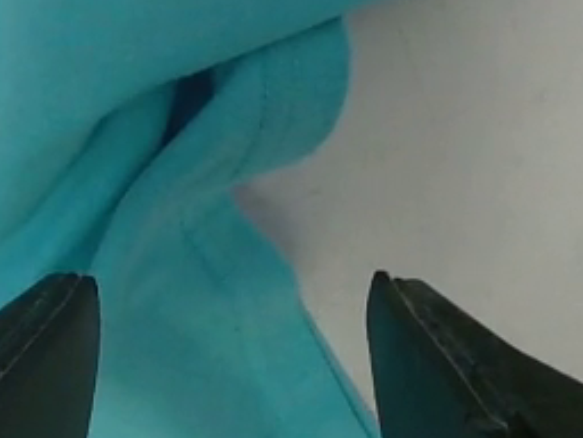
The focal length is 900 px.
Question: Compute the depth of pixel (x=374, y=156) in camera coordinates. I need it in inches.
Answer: 9.0 in

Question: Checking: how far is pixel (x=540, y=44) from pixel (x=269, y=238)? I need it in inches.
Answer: 3.3 in

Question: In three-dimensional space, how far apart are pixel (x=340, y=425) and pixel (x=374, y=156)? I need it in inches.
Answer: 3.0 in

